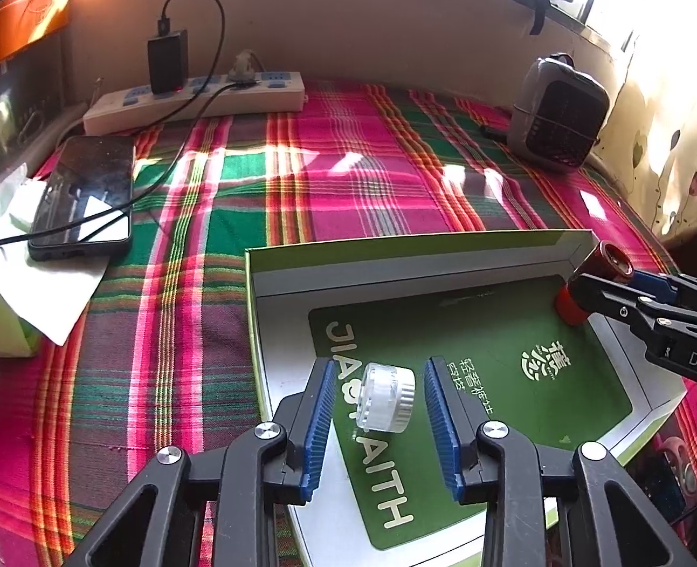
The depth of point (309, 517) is 107 mm.
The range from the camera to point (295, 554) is 98 mm.
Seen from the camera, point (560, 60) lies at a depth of 281 mm.
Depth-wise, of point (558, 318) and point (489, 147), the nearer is point (558, 318).
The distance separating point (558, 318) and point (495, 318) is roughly 53 mm.
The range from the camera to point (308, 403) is 93 mm.
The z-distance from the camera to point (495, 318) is 182 mm.
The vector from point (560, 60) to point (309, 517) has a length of 496 mm.
